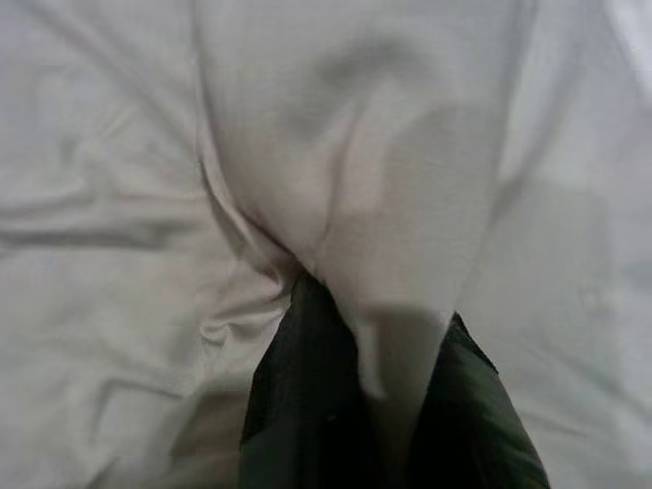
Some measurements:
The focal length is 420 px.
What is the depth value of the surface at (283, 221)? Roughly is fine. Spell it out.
seventy-eight millimetres
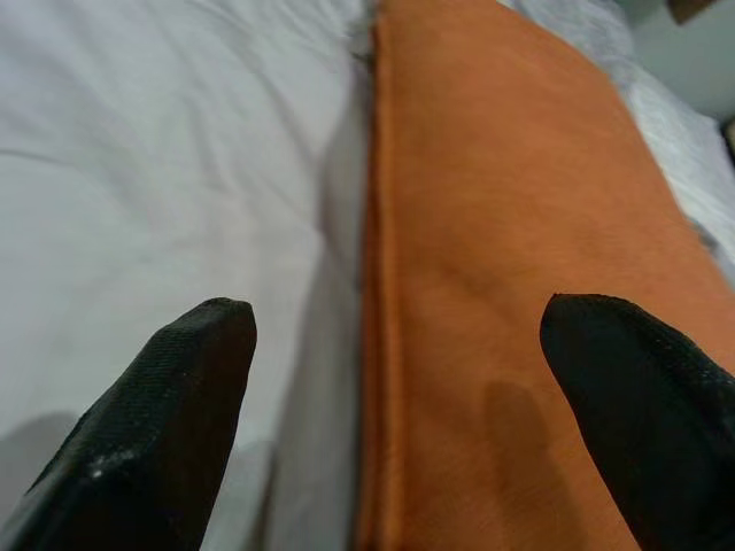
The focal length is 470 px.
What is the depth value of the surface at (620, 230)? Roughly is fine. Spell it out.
two hundred eighteen millimetres
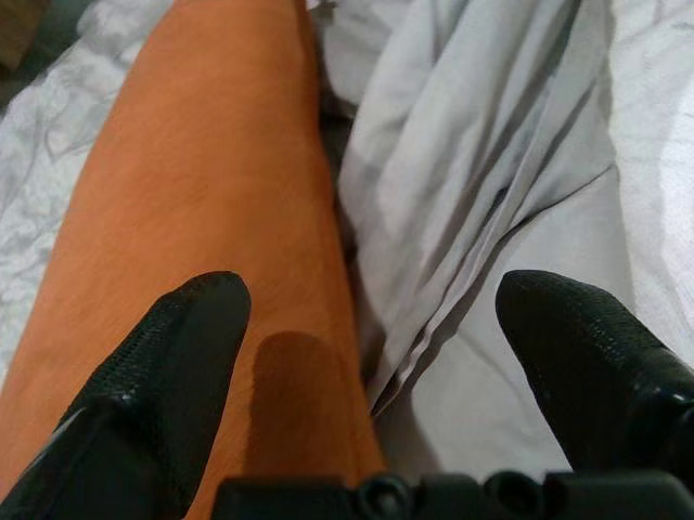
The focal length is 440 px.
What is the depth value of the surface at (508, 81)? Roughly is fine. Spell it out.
one hundred sixty-seven millimetres
